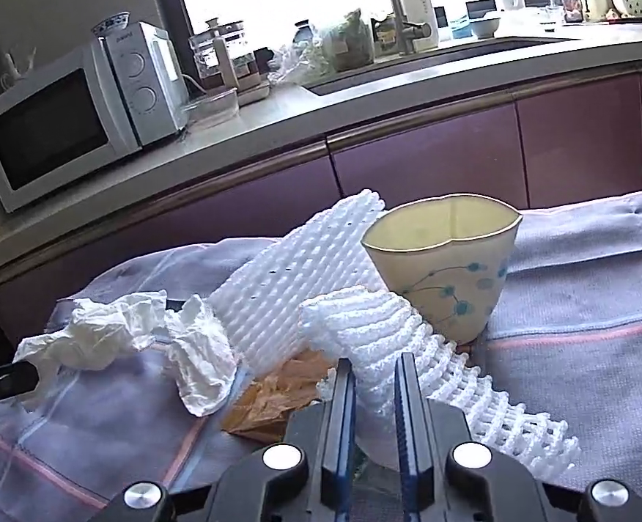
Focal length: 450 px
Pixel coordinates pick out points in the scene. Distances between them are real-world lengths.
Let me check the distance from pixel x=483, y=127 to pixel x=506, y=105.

Somewhere around 6.1 cm.

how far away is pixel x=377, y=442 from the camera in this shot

Its depth is about 12.3 cm.

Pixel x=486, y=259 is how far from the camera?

23.6 cm, roughly.

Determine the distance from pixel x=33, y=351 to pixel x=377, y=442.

Roughly 22.1 cm in a straight line.

